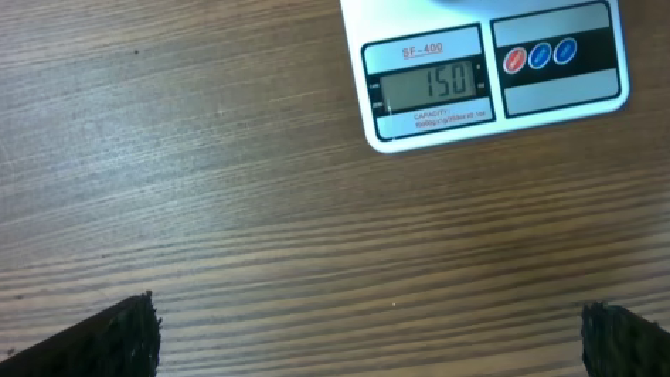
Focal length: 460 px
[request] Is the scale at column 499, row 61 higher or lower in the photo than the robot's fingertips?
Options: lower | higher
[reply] higher
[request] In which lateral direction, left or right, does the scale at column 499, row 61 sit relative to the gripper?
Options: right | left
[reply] right
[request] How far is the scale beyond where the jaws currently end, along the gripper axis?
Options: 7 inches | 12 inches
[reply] 7 inches
